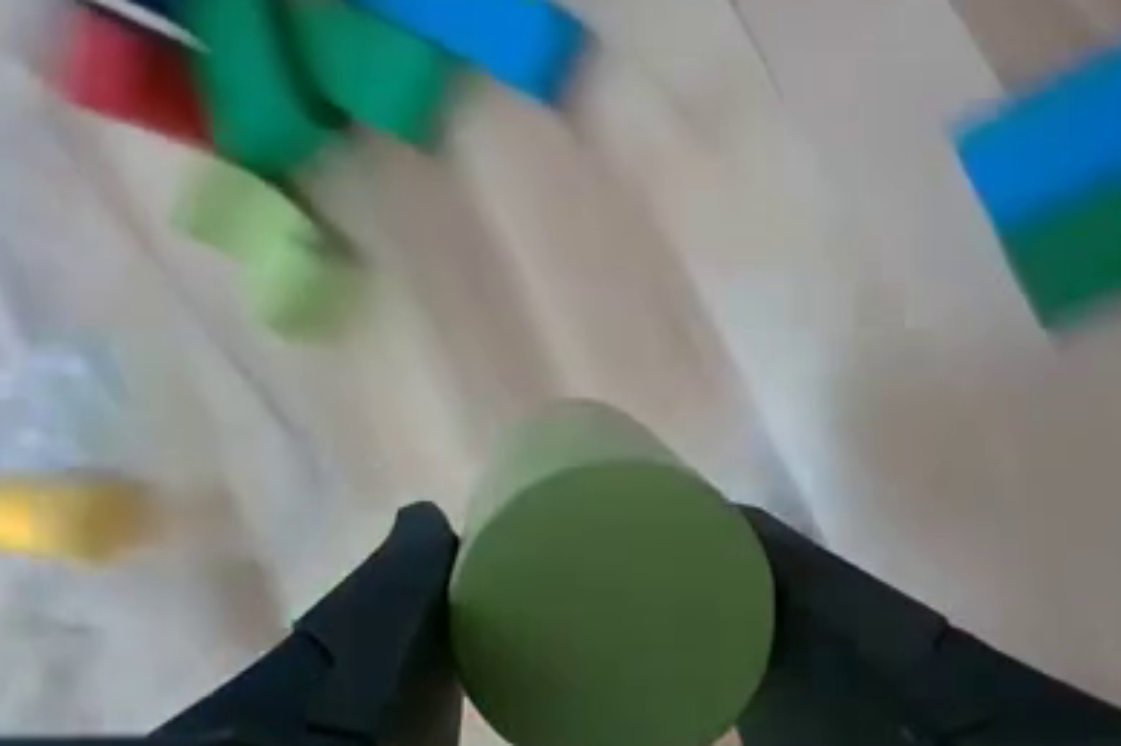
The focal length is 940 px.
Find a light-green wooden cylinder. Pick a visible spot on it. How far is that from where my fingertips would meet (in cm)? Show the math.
Where the fingertips would meet: pixel (585, 559), depth ≈ 11.0 cm
Light-green wooden cylinder: pixel (612, 586), depth ≈ 8.3 cm
Forward = object depth − fingertip depth = 8.3 − 11.0 = -2.7 cm
Right of the fingertips ≈ 0.0 cm
Down from the fingertips ≈ -0.2 cm
Distance = √(forward² + right² + down²) = √((-2.7)² + 0.0² + (-0.2)²) = 2.7 cm
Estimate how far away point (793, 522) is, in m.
0.244
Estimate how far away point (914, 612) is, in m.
0.078
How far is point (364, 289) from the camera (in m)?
0.309
